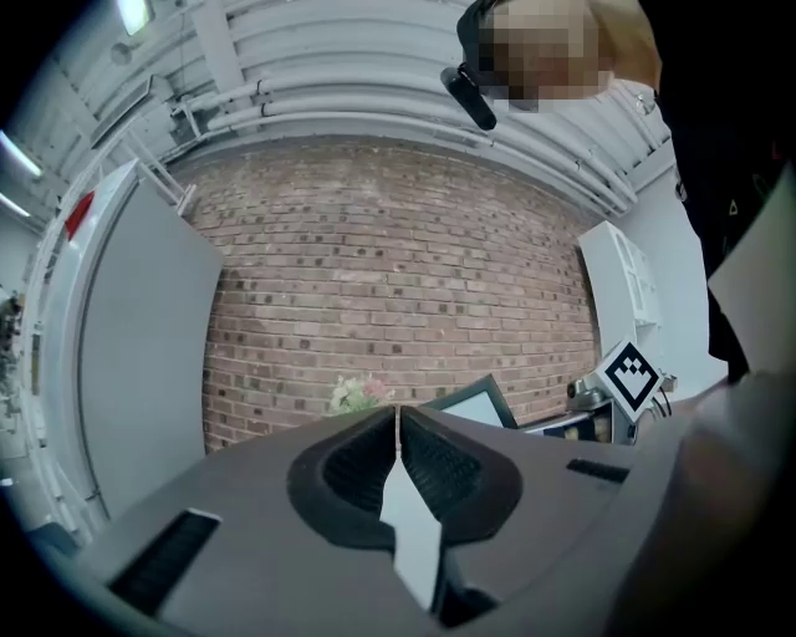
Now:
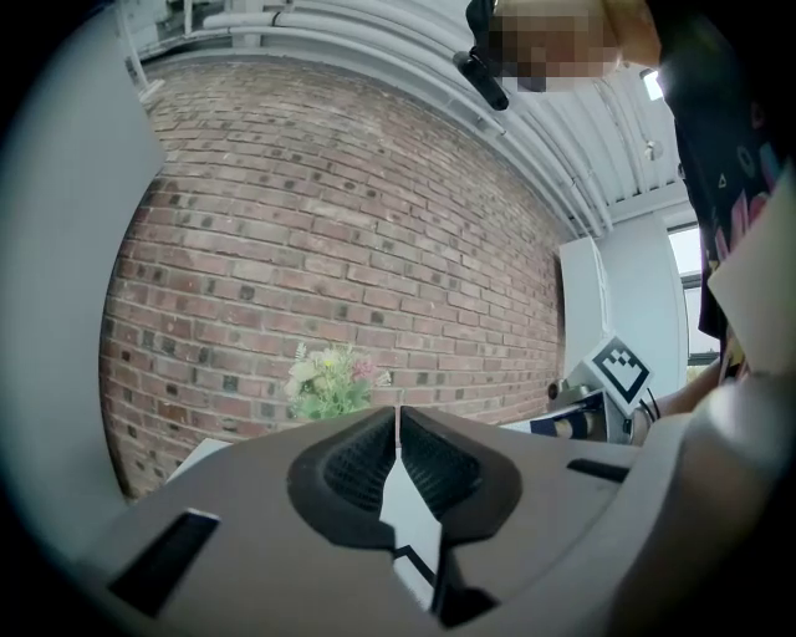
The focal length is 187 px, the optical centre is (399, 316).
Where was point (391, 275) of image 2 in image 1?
[403, 314]
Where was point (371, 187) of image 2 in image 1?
[378, 247]
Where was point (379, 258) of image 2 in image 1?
[393, 303]
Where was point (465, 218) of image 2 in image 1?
[466, 246]
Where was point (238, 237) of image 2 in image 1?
[292, 307]
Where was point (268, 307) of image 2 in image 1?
[320, 352]
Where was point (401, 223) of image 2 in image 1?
[406, 270]
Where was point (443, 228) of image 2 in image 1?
[444, 263]
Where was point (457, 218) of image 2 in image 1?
[457, 249]
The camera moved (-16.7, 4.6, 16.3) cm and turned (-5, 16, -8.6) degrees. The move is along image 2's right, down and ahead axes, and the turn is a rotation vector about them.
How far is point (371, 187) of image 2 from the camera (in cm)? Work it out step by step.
Same point in image 1: (378, 247)
Lens distortion: too large to triangulate
Depth ≈ 59.9 cm
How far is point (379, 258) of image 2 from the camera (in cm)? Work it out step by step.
Same point in image 1: (393, 303)
Lens distortion: small
Without the rotation = (393, 303) rotated by (5, -16, 8.6) degrees = (342, 280)
Shift in x = 342 - 379 = -37 px
Pixels from centre = 342 - 399 = -57 px
Depth = (focal length · move right - pixels from centre · move ahead) / shift = (187 · (-16.7) - (-57) · 16.3) / (-37) = (-3122.9 - (-929.1)) / (-37) = -2193.8 / (-37) = 59.3 cm
